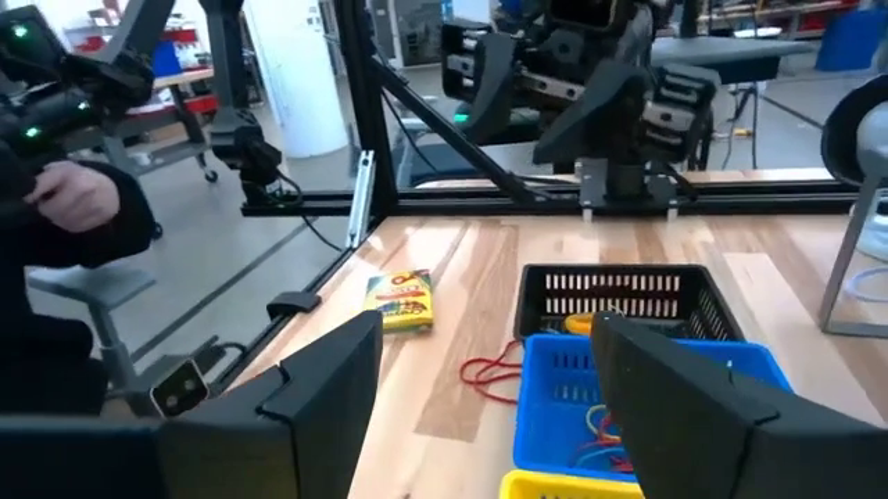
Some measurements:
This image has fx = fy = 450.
Query: does the tool need to go right to center on the yellow crayon box seen at (398,291)
Result: no
Query: How far left/right must the TCP travel to sit in line with the blue basket seen at (559,394)? Reply in plain English.
Result: The left-right offset of the blue basket seen at (559,394) with respect to the end effector is 7.5 cm to the right.
Query: My fingers vs the black basket seen at (668,295): how far apart, left to right? Reply in plain English.
Result: With respect to the gripper tips, the lateral displacement of the black basket seen at (668,295) is 19.1 cm to the right.
Query: how much further does the gripper need to advance to be level with the blue basket seen at (559,394)
Reply in plain English.
Result: Along the tool axis, the blue basket seen at (559,394) sits beyond the tool tip by 18.0 cm.
Query: Estimate how much forward motion is left before the fingertips come level with the yellow crayon box seen at (398,291). Reply in plain English.
Result: The forward offset of the yellow crayon box seen at (398,291) from the gripper's fingertips along the approach axis is 35.1 cm.
Query: Where does the blue basket seen at (559,394) lie vertically with respect to the gripper's line of approach, according to the wrist camera? Reply in plain English.
Result: In the tool frame, the up-or-down offset from the tool line to the blue basket seen at (559,394) is 16.2 cm down.
Query: I need the approach-axis distance from the fingertips to the black basket seen at (668,295). Reply in plain English.
Result: Ignoring sideways offset, the black basket seen at (668,295) is ahead of the fingertips along the gripper's pointing direction by 26.9 cm.
